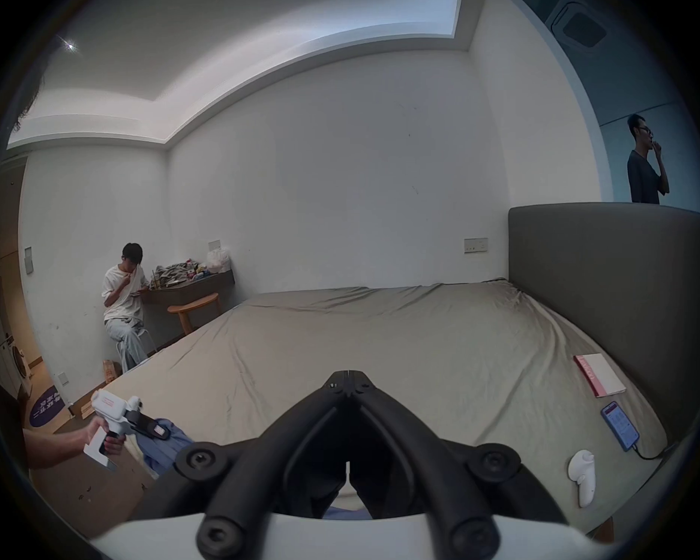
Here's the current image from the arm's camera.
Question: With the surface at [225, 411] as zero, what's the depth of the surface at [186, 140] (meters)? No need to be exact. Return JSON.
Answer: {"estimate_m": 1.1}

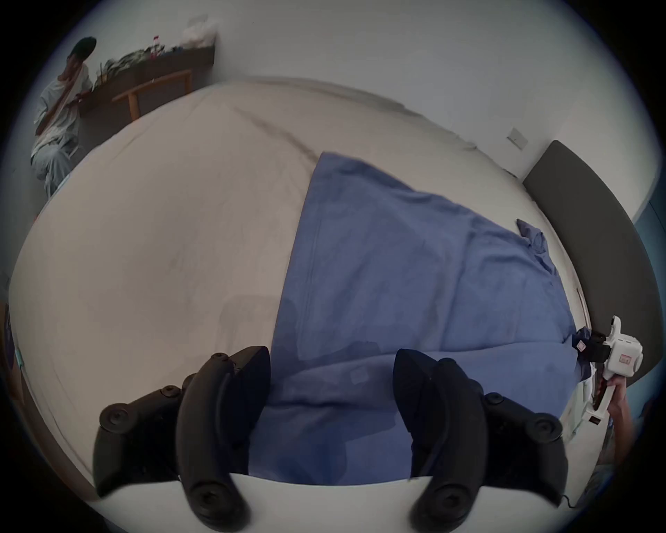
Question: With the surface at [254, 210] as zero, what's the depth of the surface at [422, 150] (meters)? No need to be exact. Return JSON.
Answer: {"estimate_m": 0.2}

